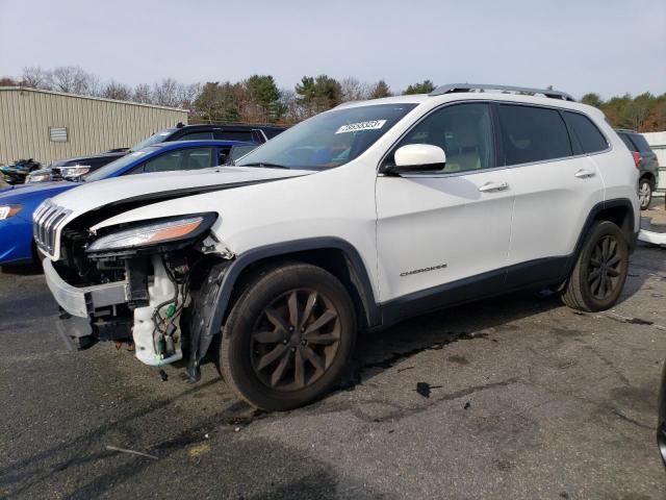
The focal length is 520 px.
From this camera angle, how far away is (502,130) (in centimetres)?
384

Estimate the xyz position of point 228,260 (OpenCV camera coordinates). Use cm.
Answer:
(-53, 6, 265)

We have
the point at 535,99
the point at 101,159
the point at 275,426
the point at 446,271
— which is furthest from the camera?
the point at 101,159

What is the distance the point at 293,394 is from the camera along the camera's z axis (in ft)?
9.54

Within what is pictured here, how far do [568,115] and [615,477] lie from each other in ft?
10.2

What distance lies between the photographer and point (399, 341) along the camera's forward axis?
400 centimetres

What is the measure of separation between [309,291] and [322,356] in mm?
423

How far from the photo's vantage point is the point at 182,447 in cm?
259

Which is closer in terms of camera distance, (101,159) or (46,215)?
(46,215)

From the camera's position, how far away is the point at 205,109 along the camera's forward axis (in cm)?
4403

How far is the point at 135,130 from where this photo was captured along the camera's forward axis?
25.6m

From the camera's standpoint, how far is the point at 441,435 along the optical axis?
267cm

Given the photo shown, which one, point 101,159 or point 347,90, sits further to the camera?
point 347,90

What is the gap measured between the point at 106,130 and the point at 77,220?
81.3ft

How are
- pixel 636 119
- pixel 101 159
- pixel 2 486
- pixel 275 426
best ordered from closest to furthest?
pixel 2 486 → pixel 275 426 → pixel 101 159 → pixel 636 119

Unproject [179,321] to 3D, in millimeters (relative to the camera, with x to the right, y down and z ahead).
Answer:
(-810, 376, 2748)

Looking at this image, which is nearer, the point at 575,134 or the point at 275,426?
the point at 275,426

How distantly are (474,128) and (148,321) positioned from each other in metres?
2.55

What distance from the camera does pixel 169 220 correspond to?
2.55 metres

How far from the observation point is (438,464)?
2443 millimetres

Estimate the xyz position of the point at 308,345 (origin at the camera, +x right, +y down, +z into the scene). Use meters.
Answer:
(-0.14, 0.54, 2.95)

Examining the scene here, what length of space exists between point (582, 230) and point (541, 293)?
1117mm

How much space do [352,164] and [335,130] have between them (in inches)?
27.1
